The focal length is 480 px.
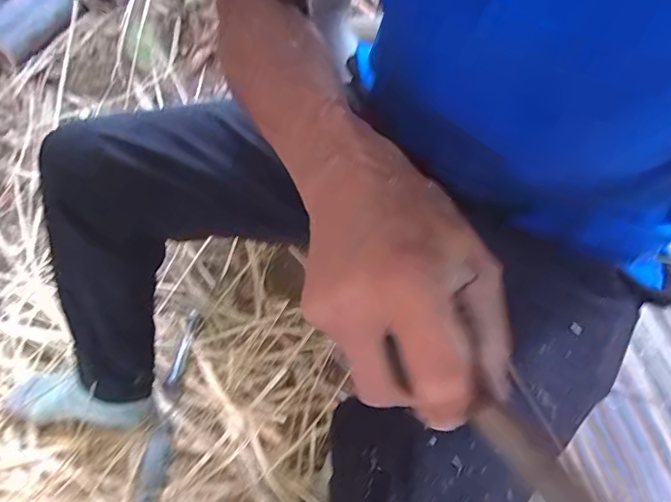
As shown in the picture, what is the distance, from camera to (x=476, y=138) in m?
0.345

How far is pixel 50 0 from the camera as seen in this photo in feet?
3.902

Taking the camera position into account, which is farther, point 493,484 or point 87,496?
point 87,496

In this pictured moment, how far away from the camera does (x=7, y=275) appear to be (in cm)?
81.8

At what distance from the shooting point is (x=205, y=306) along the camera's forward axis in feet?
2.859

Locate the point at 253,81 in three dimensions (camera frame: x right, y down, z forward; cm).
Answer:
(-5.7, -11.3, 33.2)

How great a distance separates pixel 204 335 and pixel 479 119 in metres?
0.643

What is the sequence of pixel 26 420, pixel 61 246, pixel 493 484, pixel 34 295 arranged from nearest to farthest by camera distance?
pixel 493 484 → pixel 61 246 → pixel 26 420 → pixel 34 295

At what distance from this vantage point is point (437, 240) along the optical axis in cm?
21.1

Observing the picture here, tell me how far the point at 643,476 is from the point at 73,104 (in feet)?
3.875

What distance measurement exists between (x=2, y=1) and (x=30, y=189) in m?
0.561

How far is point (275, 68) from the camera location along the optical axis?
1.085 ft

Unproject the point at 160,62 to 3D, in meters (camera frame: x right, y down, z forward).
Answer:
(-0.424, -0.449, 1.151)

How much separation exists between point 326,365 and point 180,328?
271 mm

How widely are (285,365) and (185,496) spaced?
266mm

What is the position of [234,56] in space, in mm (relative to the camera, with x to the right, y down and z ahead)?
(-71, -133, 339)

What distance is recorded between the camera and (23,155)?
952 mm

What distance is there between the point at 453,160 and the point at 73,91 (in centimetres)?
103.3

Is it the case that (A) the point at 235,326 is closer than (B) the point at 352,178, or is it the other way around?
(B) the point at 352,178

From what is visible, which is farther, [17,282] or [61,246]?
[17,282]

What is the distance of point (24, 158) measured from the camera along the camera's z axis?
94.8 cm

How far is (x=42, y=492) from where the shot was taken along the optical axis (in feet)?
2.057

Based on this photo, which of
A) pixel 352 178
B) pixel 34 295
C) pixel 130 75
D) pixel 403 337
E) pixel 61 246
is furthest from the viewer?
pixel 130 75
